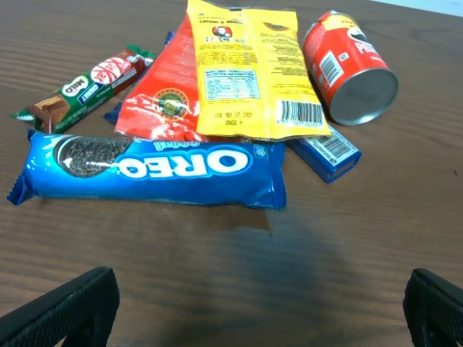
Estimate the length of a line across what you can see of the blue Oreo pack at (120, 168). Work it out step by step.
Actual size ≈ 17.0 cm
Endpoints: (24, 167), (280, 172)
Size in the image = sqrt((280 - 24)^2 + (172 - 167)^2) = 256 px
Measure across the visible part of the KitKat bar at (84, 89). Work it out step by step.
Actual size ≈ 3.0 cm
Endpoints: (77, 77), (95, 107)
Size in the image = sqrt((95 - 77)^2 + (107 - 77)^2) = 35 px
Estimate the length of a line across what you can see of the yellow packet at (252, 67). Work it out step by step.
Actual size ≈ 9.4 cm
Endpoints: (197, 72), (304, 64)
Size in the image = sqrt((304 - 197)^2 + (72 - 64)^2) = 107 px
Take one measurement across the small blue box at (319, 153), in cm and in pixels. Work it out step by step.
Actual size ≈ 4.0 cm
Endpoints: (308, 165), (340, 134)
Size in the image = sqrt((340 - 308)^2 + (165 - 134)^2) = 45 px
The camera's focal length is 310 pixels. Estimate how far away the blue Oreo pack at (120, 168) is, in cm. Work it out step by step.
Distance from the camera = focal length * actual size / size in the image = 310 * 17.0 / 256 = 20.6 cm
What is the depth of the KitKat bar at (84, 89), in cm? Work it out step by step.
Distance from the camera = focal length * actual size / size in the image = 310 * 3.0 / 35 = 26.6 cm
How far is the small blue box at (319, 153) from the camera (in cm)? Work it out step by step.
Distance from the camera = focal length * actual size / size in the image = 310 * 4.0 / 45 = 27.6 cm
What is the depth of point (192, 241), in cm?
22.4
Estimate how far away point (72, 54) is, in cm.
33.1
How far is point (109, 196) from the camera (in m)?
0.215
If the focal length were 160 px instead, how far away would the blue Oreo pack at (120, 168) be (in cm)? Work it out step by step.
Distance from the camera = focal length * actual size / size in the image = 160 * 17.0 / 256 = 10.6 cm
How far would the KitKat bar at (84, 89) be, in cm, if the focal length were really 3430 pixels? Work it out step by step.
Distance from the camera = focal length * actual size / size in the image = 3430 * 3.0 / 35 = 294.0 cm
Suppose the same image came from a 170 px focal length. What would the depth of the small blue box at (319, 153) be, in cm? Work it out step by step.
Distance from the camera = focal length * actual size / size in the image = 170 * 4.0 / 45 = 15.1 cm
